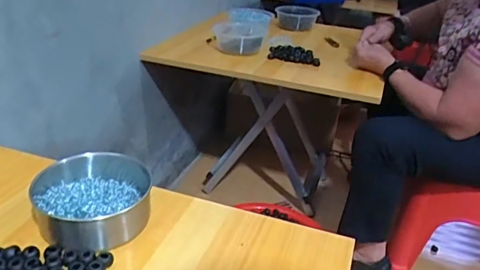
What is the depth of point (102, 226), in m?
0.484
